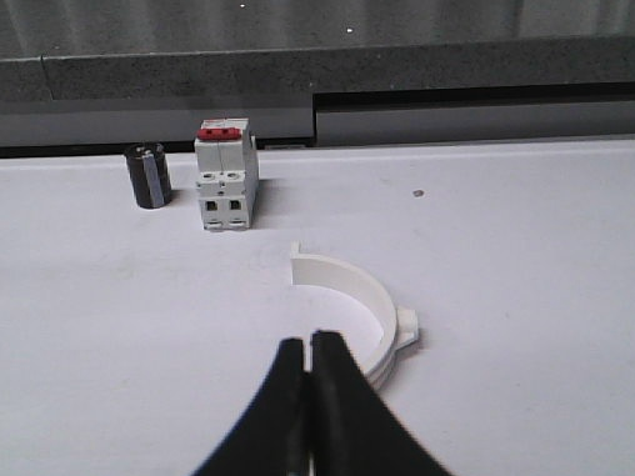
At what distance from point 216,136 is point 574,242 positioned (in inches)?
10.14

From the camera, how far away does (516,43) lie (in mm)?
499

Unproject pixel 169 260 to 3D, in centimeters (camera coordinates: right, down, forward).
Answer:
(-10.4, 1.6, 43.1)

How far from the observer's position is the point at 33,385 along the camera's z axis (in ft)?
1.11

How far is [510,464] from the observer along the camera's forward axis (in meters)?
0.28

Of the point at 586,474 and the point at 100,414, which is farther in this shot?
the point at 100,414

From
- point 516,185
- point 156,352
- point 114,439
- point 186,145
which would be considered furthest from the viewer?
point 186,145

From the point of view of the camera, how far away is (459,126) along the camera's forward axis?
0.56 m

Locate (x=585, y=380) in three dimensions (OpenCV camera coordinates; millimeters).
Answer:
(137, 73, 324)

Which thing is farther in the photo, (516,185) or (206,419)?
(516,185)

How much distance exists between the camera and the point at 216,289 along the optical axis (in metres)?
0.40

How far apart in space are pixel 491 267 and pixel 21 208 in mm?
371

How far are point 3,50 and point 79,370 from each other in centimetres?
34.6

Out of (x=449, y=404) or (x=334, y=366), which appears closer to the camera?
(x=334, y=366)

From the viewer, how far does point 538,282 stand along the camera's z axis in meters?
0.39

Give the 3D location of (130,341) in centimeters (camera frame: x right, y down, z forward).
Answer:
(-11.0, 6.1, 36.4)

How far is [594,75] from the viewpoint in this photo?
51.2cm

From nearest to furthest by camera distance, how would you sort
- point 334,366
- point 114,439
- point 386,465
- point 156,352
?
point 386,465
point 334,366
point 114,439
point 156,352

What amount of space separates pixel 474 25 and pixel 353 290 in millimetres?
296

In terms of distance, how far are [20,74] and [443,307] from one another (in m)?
0.41

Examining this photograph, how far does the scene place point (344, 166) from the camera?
53.5 centimetres

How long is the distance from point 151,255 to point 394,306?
0.18 metres

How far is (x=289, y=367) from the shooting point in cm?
10.0
